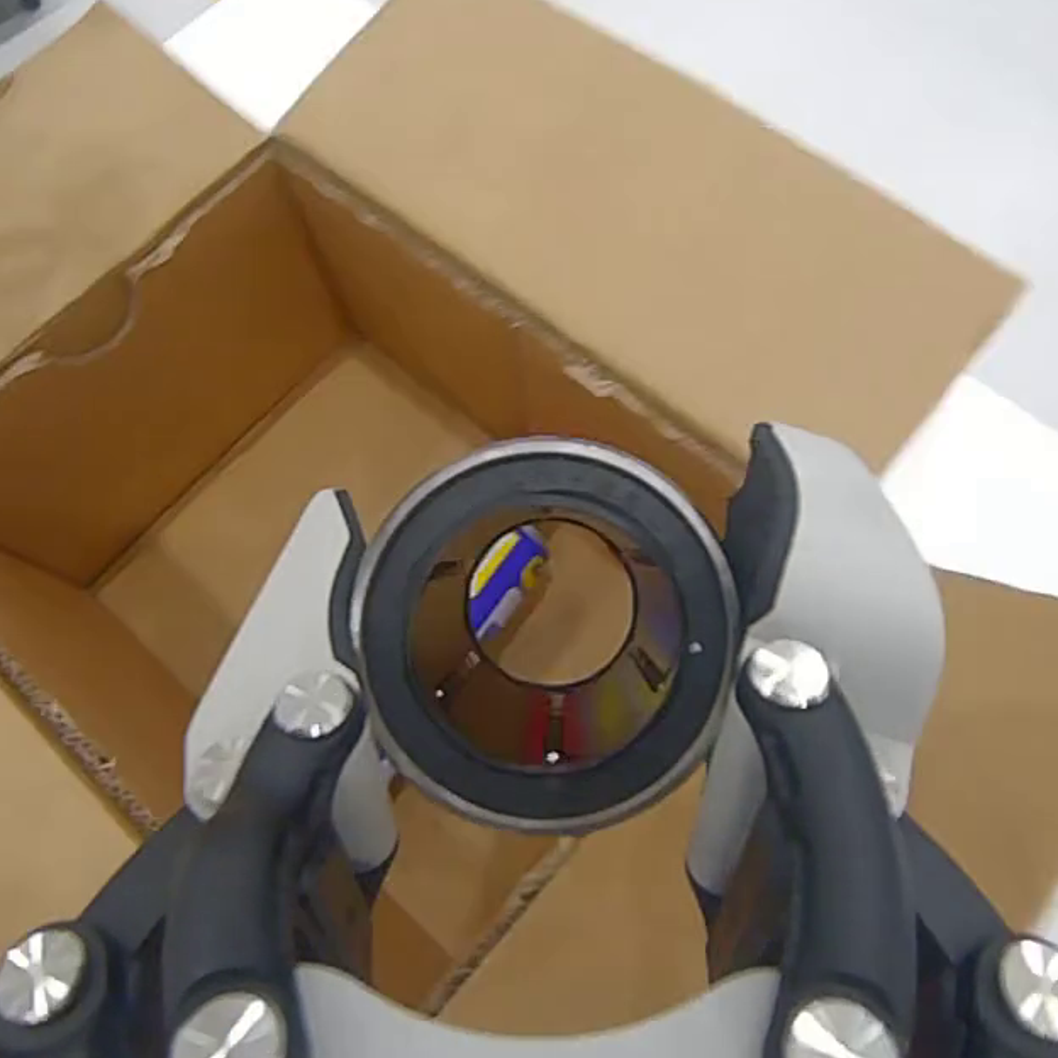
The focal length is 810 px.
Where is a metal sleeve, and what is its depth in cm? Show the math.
Pixel: (551, 794)
Opposite edges: (550, 436), (550, 833)
Size in pixels = 833 - 436 = 397 px
True size: about 4.9 cm
Distance from the camera = focal length * true size / size in pixels = 810 * 4.9 / 397 = 10.0 cm
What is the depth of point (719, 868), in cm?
9.3
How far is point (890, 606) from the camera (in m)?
0.094
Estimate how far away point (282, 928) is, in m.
0.069
